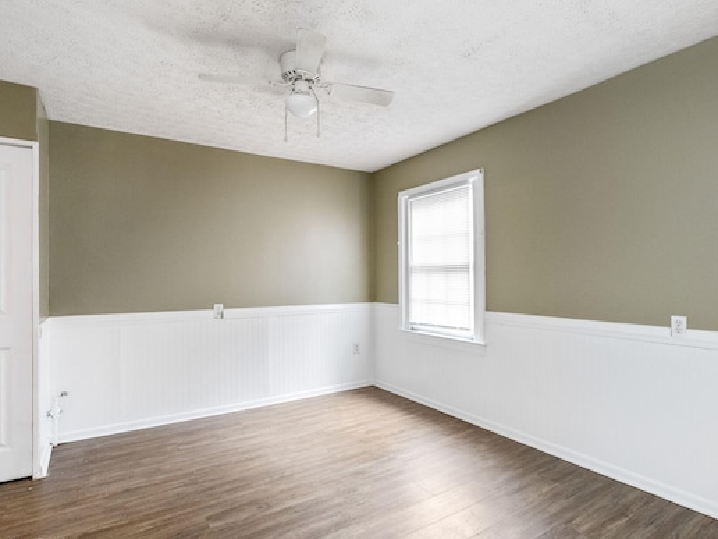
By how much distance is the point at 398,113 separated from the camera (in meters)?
3.37

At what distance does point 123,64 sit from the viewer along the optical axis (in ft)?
8.72

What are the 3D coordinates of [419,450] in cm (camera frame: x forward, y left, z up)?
(321, -49, -145)

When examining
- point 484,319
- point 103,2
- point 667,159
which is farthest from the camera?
point 484,319

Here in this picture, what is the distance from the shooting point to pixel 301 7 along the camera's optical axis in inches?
81.2

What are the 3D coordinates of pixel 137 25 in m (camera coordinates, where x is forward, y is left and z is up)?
(2.25, 1.19, 1.31)

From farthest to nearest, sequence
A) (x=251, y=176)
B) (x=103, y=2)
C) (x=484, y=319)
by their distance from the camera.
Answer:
(x=251, y=176) → (x=484, y=319) → (x=103, y=2)

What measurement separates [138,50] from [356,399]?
3.71 meters

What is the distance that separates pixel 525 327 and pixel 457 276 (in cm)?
94

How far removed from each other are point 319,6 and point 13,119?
2.33m

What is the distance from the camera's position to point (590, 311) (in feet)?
9.34

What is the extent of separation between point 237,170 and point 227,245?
81 cm

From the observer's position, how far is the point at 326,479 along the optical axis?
279cm

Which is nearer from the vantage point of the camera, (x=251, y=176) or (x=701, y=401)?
(x=701, y=401)

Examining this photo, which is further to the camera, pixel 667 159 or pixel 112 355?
pixel 112 355

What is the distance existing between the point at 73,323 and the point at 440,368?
11.2 ft

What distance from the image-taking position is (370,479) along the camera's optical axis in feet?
9.10

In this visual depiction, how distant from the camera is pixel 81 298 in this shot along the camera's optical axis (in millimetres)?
3646

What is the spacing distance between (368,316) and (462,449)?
89.3 inches

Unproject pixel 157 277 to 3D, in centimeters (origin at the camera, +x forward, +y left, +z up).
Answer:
(396, 192, -8)

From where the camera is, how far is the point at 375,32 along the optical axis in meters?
2.26

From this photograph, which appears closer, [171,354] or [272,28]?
[272,28]

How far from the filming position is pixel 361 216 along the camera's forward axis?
5.22 metres
